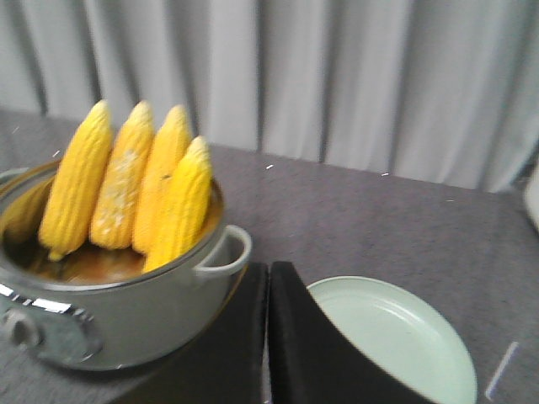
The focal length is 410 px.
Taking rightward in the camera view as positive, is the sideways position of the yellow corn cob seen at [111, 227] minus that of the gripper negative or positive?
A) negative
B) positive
A
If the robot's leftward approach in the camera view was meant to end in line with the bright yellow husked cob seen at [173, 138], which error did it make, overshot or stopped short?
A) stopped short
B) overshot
A
